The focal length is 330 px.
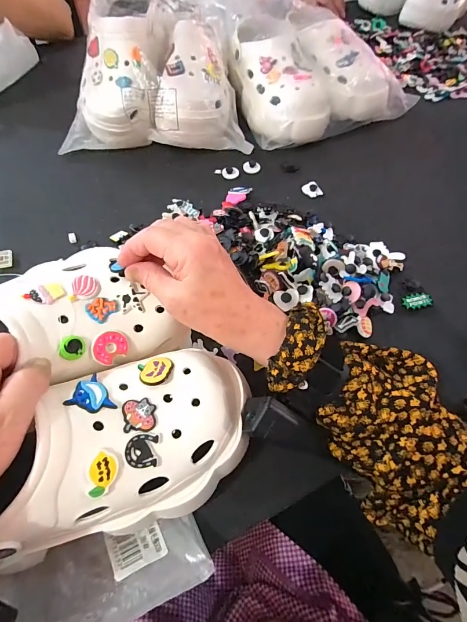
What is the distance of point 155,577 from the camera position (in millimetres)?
243

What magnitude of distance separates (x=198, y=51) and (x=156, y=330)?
461 mm

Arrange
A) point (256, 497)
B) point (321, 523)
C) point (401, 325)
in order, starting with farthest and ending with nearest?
point (321, 523) > point (401, 325) > point (256, 497)

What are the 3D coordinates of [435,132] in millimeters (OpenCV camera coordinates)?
(383, -339, 629)

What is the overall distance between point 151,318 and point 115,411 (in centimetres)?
8.4

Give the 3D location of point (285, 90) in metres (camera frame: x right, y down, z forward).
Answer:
(0.082, -0.348, 0.522)

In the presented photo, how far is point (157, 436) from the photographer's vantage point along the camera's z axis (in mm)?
237

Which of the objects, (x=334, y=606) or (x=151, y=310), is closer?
(x=151, y=310)

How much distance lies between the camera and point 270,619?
1.405 feet

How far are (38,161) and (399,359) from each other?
0.57 m

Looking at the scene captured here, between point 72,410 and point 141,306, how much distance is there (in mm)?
97

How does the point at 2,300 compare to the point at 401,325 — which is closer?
the point at 2,300

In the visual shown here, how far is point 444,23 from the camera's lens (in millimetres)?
857

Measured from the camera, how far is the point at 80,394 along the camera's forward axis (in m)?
0.23

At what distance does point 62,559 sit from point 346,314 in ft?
1.11

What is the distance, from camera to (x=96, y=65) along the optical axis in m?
0.50

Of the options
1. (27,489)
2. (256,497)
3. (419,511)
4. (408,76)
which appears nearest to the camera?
(27,489)

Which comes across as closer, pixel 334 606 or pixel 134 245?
pixel 134 245

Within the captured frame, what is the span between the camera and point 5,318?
0.759 ft

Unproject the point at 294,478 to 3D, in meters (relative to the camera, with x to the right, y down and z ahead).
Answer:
(0.052, 0.145, 0.286)

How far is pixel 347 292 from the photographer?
14.93 inches

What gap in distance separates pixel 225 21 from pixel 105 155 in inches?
13.23

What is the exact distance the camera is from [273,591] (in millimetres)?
450
